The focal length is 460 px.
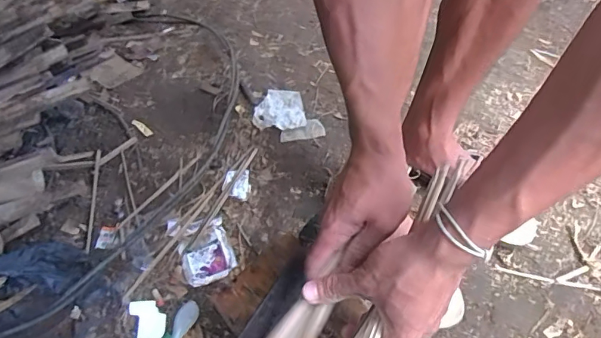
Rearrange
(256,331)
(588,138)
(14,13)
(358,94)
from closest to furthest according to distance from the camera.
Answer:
(588,138) → (358,94) → (256,331) → (14,13)

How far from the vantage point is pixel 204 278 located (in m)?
0.703

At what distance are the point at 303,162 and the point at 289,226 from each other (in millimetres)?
137

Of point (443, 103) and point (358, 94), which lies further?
point (443, 103)

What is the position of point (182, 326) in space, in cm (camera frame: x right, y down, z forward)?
(-16.8, 22.5, 65.3)

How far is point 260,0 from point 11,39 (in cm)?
59.2

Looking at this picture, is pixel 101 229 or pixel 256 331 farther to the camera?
pixel 101 229

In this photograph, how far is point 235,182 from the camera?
80.9 cm

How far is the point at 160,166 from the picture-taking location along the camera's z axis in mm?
856

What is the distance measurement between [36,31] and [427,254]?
3.170ft

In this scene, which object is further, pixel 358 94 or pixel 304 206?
pixel 304 206

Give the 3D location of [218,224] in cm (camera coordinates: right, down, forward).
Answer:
(-13.6, 9.1, 76.1)

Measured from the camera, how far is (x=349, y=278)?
0.379 m

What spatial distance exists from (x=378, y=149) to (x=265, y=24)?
33.67 inches

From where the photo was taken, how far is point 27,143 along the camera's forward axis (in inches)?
34.67

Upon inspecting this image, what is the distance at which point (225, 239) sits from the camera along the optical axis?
2.432 ft

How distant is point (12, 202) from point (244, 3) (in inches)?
29.10

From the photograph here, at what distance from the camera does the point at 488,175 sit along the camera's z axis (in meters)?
0.302

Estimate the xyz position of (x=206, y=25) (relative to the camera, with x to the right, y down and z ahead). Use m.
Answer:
(-0.241, -0.368, 1.180)

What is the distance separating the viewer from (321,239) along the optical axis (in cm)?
40.6

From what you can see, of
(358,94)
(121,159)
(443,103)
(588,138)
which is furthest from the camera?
(121,159)

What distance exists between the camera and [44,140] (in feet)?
2.958

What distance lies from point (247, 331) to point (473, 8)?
1.480 ft
